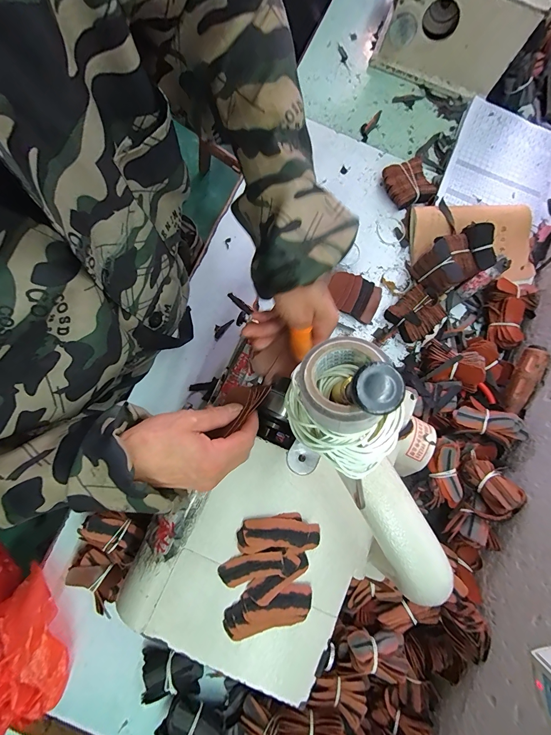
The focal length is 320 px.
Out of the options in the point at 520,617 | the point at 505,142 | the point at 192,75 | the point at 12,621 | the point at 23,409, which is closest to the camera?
the point at 23,409

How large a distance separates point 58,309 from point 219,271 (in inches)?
12.89

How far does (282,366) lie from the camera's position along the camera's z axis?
13.85 inches

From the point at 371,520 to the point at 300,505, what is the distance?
114 millimetres

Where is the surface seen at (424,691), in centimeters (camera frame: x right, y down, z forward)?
(17.8, 38.8, 38.0)

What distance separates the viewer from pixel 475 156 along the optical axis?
0.583 m

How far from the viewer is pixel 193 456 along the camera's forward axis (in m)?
0.254

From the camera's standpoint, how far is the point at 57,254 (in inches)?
8.85

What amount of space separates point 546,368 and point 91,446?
0.559 meters

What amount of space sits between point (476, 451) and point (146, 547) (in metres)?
0.438

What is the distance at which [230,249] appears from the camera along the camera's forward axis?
1.765 ft

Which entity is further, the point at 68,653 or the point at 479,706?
the point at 68,653

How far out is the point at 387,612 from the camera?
388 mm

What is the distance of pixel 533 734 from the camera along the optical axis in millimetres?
287

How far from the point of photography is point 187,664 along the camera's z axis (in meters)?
0.407

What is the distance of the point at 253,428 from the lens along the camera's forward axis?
0.991 feet

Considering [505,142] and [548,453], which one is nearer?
[548,453]

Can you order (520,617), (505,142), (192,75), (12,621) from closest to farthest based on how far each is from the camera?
1. (192,75)
2. (520,617)
3. (12,621)
4. (505,142)

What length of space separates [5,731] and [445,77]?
1.215 metres

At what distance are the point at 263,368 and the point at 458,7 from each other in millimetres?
677

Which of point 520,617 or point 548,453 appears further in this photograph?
point 548,453

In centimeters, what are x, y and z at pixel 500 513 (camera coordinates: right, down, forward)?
(27.9, 18.0, 39.3)

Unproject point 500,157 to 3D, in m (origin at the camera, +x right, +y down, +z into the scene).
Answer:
(0.417, -0.391, 0.590)
